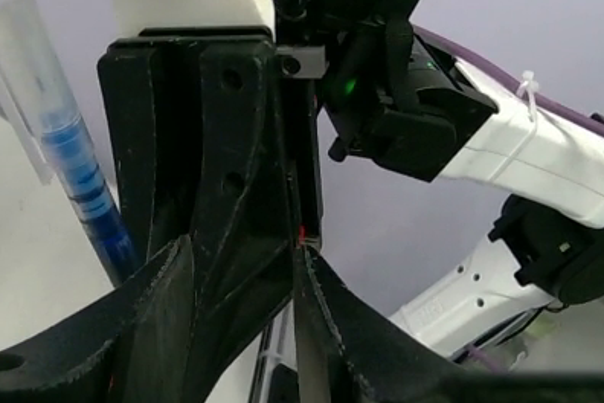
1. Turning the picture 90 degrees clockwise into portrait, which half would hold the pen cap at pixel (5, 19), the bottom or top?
top
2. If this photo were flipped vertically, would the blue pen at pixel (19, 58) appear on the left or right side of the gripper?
left
